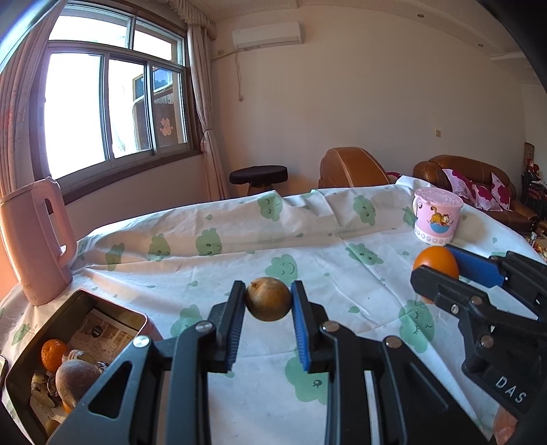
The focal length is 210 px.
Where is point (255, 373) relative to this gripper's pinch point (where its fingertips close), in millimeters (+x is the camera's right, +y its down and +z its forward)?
(-10, 82, 16)

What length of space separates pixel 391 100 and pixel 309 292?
8.596 feet

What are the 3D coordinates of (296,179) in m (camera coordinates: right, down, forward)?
(0.341, -0.642, 2.386)

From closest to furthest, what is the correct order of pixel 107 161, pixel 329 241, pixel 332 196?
pixel 329 241 < pixel 332 196 < pixel 107 161

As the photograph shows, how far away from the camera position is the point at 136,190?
125.8 centimetres

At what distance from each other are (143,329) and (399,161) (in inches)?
107.21

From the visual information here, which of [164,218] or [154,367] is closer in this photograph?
[154,367]

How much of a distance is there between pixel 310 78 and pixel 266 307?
253.1 cm

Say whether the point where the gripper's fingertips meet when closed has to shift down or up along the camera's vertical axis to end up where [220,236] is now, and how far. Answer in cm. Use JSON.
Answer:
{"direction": "up", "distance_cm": 3.1}

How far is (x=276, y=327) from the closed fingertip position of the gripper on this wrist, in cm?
8.5

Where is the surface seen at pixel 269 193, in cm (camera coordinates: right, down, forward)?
(0.4, -7.5, 38.6)

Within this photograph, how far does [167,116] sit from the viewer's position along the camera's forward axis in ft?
5.40

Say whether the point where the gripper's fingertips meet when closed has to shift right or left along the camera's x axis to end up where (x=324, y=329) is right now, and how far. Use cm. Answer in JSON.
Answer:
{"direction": "right", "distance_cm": 2.3}

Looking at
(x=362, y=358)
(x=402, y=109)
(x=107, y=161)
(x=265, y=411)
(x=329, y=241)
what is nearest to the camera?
(x=362, y=358)

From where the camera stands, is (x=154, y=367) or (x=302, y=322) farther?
(x=302, y=322)

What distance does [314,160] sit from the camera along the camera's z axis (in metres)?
2.26

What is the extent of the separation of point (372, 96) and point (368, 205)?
2.32 meters

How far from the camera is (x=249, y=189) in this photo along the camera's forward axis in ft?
6.87

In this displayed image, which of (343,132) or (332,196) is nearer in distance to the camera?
(332,196)

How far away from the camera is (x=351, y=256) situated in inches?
11.26

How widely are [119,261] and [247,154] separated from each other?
2273mm

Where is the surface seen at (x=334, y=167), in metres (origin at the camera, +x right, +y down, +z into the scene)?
(0.487, -0.481, 1.404)

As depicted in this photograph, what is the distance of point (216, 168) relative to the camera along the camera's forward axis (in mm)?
2160

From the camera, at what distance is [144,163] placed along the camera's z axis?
1309 mm

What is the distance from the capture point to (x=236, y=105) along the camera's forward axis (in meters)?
2.11

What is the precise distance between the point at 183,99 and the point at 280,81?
3.580 ft

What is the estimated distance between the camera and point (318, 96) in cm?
191.9
